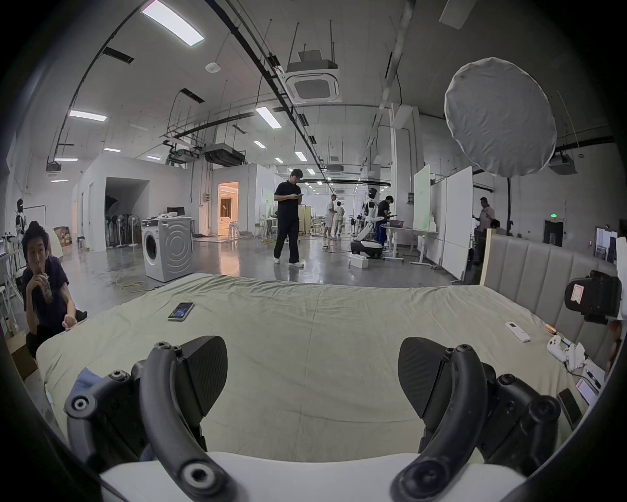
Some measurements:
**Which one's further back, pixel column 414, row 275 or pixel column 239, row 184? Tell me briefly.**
Probably pixel column 239, row 184.

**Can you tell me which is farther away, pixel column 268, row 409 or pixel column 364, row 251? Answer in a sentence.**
I think pixel column 364, row 251.

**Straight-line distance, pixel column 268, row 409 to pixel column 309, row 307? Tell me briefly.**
About 0.48 meters apart.

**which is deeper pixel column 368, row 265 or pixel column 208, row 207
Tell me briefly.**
Looks like pixel column 208, row 207.

